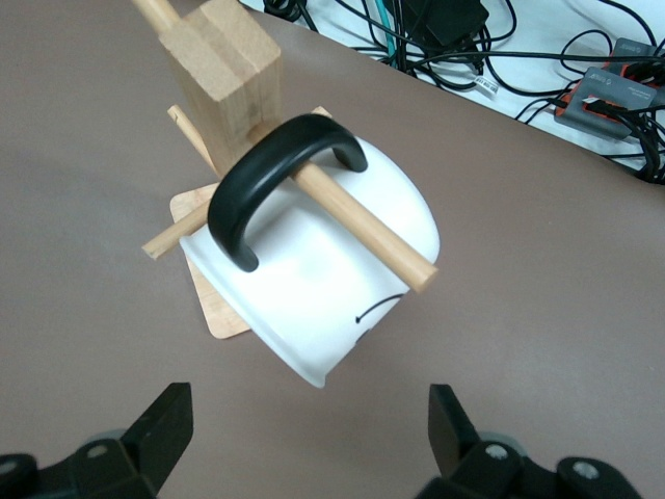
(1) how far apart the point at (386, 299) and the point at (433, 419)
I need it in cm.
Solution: Straight-line distance, the point at (386, 299) to the point at (433, 419): 5.2 centimetres.
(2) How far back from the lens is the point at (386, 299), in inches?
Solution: The point at (386, 299) sits 6.8 inches from the camera.
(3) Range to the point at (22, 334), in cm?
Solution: In this image, the depth of the point at (22, 334) is roughly 40.1 centimetres.
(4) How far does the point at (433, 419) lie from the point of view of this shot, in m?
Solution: In camera coordinates, the point at (433, 419) has a depth of 0.143 metres.
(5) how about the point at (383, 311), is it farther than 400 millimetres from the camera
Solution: no
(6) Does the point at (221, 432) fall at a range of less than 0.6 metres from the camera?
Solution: yes
